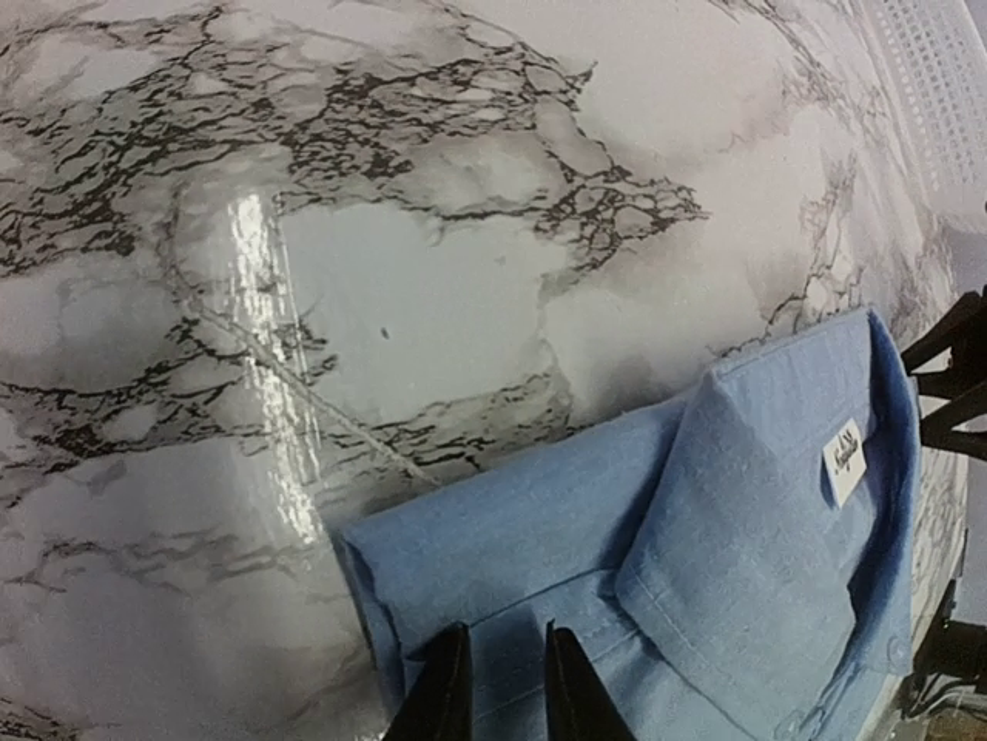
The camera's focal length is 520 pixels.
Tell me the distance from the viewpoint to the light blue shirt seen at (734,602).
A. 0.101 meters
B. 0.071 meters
A. 0.101 meters
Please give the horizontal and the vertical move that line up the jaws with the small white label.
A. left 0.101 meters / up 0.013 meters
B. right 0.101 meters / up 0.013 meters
B. right 0.101 meters / up 0.013 meters
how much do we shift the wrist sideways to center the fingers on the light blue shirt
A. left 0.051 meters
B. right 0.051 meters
B. right 0.051 meters
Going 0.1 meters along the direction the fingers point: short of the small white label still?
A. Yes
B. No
B. No
